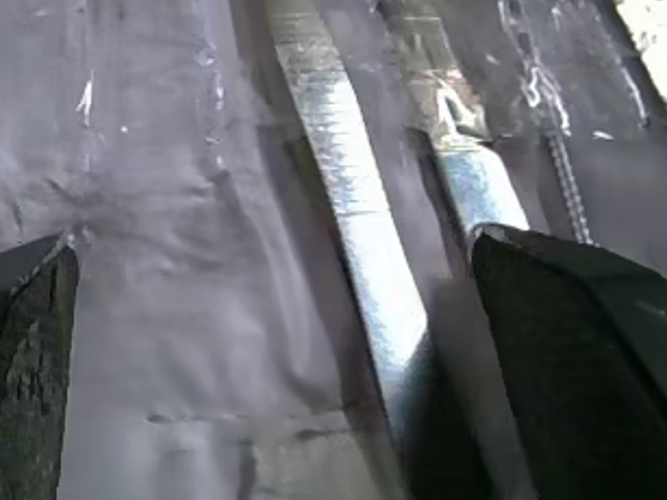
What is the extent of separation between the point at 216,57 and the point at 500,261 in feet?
0.172

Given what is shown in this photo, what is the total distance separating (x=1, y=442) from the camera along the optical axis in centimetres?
6.6

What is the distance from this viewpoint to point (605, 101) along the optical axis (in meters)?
0.129

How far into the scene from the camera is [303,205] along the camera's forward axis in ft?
0.363

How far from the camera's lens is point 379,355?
103mm

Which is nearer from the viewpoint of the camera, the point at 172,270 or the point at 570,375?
the point at 570,375

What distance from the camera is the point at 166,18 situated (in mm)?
118

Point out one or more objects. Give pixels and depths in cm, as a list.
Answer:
- instruments [372, 198]: 11.4 cm

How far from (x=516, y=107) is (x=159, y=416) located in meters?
0.065

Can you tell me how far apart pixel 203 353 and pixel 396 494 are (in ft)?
0.084

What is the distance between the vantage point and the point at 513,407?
8.6cm

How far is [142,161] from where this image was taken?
101 mm

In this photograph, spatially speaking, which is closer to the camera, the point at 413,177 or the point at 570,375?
the point at 570,375

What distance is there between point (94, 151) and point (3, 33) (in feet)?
0.080

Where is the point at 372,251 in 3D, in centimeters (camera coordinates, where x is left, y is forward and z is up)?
(-0.5, 10.9, 0.0)

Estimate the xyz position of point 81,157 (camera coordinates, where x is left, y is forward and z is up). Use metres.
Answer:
(0.030, 0.100, 0.011)

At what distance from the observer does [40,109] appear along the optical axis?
0.338 ft

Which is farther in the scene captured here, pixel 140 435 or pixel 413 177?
pixel 413 177
